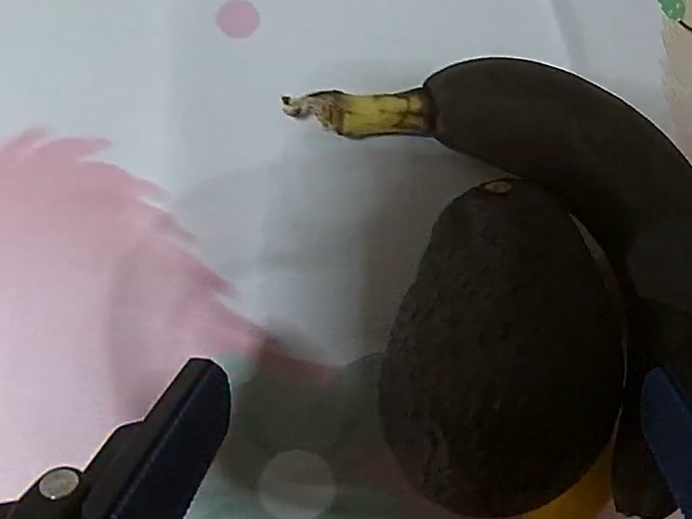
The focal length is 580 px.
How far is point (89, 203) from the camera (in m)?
0.128
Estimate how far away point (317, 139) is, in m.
0.153
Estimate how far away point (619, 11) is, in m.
0.205
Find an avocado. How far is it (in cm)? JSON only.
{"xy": [502, 374], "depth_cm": 10.7}
